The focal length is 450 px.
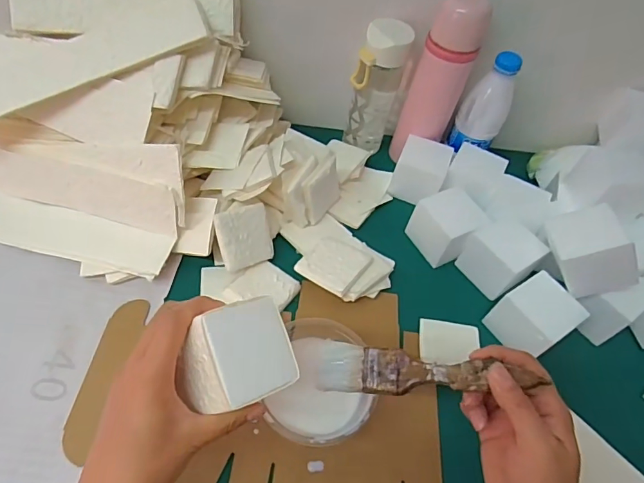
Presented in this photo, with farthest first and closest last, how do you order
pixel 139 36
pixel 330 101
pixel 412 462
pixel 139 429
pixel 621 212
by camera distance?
pixel 330 101, pixel 621 212, pixel 139 36, pixel 412 462, pixel 139 429

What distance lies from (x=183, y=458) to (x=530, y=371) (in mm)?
258

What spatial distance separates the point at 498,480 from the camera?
34.9 centimetres

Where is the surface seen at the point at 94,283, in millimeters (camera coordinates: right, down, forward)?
(-259, 48, 504)

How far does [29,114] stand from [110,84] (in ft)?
0.36

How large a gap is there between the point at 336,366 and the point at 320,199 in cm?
24.7

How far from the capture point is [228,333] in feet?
1.04

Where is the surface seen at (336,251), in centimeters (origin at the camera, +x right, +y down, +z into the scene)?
(1.6, 1.1, 55.2)

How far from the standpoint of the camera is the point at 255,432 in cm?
44.3

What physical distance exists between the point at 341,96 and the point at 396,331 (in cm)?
36.7

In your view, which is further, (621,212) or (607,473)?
(621,212)

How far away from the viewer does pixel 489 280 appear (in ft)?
1.82

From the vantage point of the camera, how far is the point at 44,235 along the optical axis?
1.736ft

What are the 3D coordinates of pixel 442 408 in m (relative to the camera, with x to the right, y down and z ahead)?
(0.125, 0.175, 0.486)

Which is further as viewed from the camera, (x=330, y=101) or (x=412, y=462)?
(x=330, y=101)

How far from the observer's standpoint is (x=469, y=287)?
577 millimetres

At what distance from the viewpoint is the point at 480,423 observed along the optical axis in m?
0.36

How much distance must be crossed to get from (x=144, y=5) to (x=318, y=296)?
390 mm

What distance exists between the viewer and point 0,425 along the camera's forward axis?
16.38 inches

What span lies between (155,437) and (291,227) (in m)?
0.34

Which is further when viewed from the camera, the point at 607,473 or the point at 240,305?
the point at 607,473

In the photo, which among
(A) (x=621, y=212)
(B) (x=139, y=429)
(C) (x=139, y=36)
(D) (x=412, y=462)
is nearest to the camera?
(B) (x=139, y=429)

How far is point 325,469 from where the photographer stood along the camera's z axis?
43.2 cm
